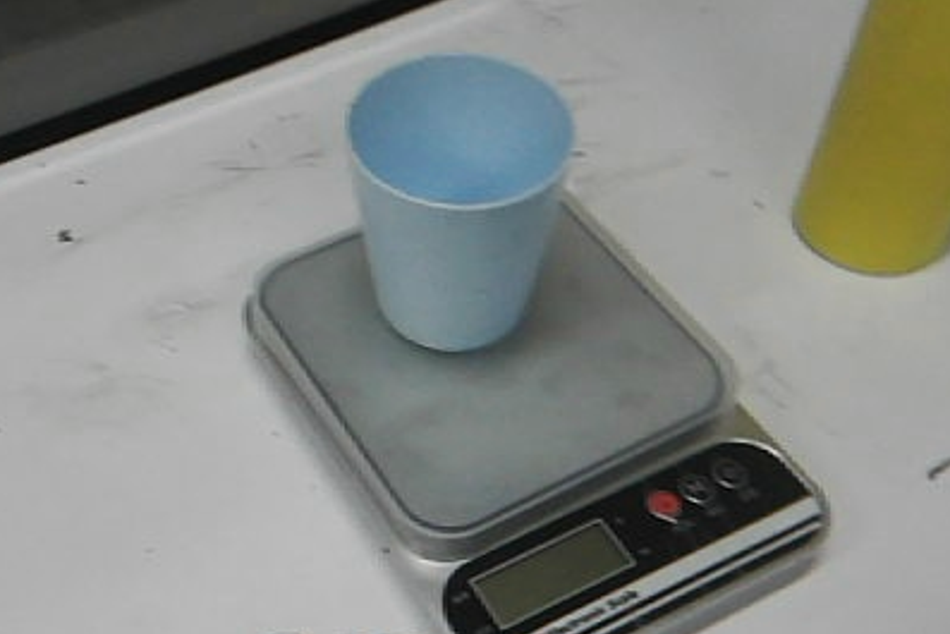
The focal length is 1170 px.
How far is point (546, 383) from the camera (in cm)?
42.6
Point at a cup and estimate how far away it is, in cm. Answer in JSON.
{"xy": [460, 139], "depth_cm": 41.7}
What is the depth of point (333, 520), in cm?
43.8
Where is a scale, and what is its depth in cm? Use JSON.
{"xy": [573, 482], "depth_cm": 40.4}
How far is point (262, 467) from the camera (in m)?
0.452
